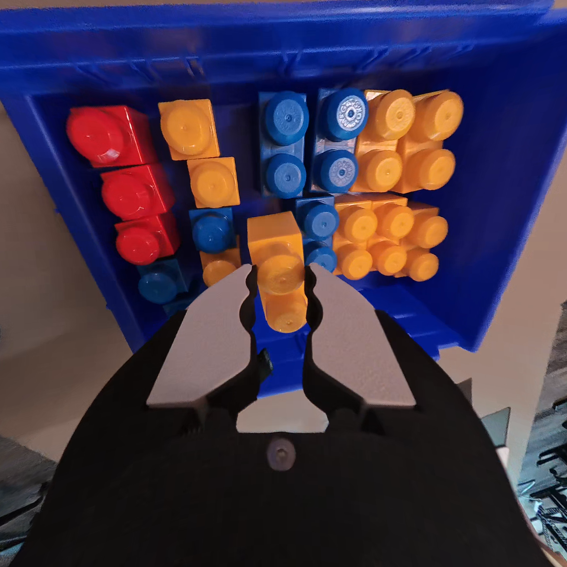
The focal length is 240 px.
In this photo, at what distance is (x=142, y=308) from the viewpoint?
0.202m

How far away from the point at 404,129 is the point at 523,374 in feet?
1.813

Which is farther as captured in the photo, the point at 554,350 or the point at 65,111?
the point at 554,350

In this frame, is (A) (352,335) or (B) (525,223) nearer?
(A) (352,335)

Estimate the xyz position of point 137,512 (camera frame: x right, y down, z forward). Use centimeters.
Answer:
(-2.5, 4.0, 4.2)

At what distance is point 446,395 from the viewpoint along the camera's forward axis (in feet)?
0.213

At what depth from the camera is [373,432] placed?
0.062 meters

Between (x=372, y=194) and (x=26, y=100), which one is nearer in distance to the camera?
(x=26, y=100)

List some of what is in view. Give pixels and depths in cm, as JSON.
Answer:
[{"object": "two-stud orange block", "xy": [278, 272], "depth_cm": 12.8}, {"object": "blue bin", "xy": [273, 46], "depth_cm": 10.9}]

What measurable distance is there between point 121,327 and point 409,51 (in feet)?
0.859

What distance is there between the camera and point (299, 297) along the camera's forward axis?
148 millimetres

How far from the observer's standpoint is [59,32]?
8.4cm

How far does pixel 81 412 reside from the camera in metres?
0.298

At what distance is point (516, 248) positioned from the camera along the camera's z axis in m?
0.164

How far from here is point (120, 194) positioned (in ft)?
0.476

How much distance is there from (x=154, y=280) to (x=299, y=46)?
0.160 meters

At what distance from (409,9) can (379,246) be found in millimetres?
137

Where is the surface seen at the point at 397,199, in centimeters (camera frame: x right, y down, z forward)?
(9.2, -6.8, 19.8)
